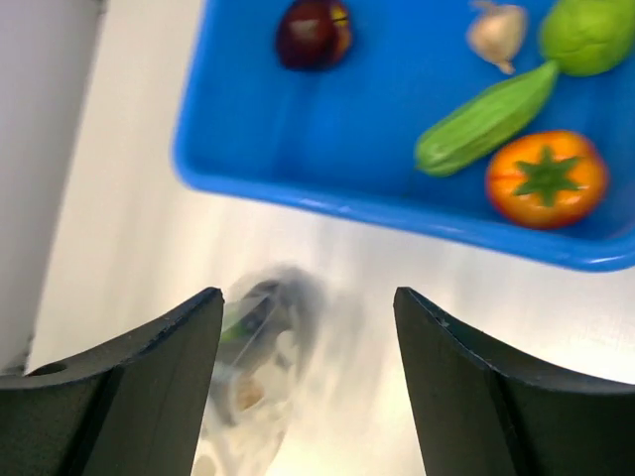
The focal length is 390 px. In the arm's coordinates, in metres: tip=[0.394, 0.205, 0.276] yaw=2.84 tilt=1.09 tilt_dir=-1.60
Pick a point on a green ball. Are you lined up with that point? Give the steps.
Green ball: pixel (587, 35)
Spot straight below the gripper: (429, 298)
Gap right in the picture ≈ 0.134 m
Gap up in the picture ≈ 0.192 m
Picture right, in the arm's axes = (cos(yaw), sin(yaw)) = (cos(2.84), sin(2.84)) = (-0.955, 0.297)
Picture up, in the arm's axes = (-sin(yaw), cos(yaw)) = (-0.297, -0.955)
Move = gap right × picture right + gap up × picture up = 0.134 × (-0.955, 0.297) + 0.192 × (-0.297, -0.955) = (-0.185, -0.144) m
Goal = tip + move = (0.394, 0.205) + (-0.185, -0.144) = (0.209, 0.061) m
Distance to move = √((-0.185)² + (-0.144)²) = 0.234 m
Lined up (within 0.02 m)? 0.234 ≥ 0.02, so no
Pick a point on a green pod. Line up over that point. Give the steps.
Green pod: pixel (497, 114)
Spot straight below the gripper: (429, 298)
Gap right in the picture ≈ 0.070 m
Gap up in the picture ≈ 0.151 m
Picture right, in the arm's axes = (cos(yaw), sin(yaw)) = (cos(2.84), sin(2.84)) = (-0.955, 0.297)
Picture up, in the arm's axes = (-sin(yaw), cos(yaw)) = (-0.297, -0.955)
Move = gap right × picture right + gap up × picture up = 0.070 × (-0.955, 0.297) + 0.151 × (-0.297, -0.955) = (-0.112, -0.123) m
Goal = tip + move = (0.394, 0.205) + (-0.112, -0.123) = (0.282, 0.082) m
Distance to move = √((-0.112)² + (-0.123)²) = 0.166 m
Already lined up (within 0.02 m)? 0.166 ≥ 0.02, so no
